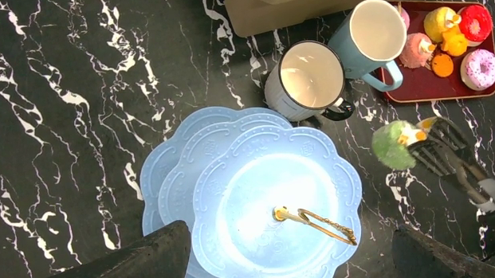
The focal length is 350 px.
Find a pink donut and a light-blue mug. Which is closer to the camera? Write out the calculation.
Pink donut: at (481, 63), depth ≈ 59.1 cm
Light-blue mug: at (367, 41), depth ≈ 44.3 cm
Depths: 44.3 < 59.1
Answer: light-blue mug
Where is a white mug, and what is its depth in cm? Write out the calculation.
Location: (304, 83)
Endpoints: (266, 81), (343, 80)
Apparent size = √((343 − 266)² + (81 − 80)²) = 77 px
Real size ≈ 10.3 cm
Distance from the camera = focal length × real size ÷ apparent size = 350 × 10.3 ÷ 77 = 46.8 cm
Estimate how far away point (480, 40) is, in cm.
59.3
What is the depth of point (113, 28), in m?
0.452
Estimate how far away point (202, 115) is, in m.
0.456
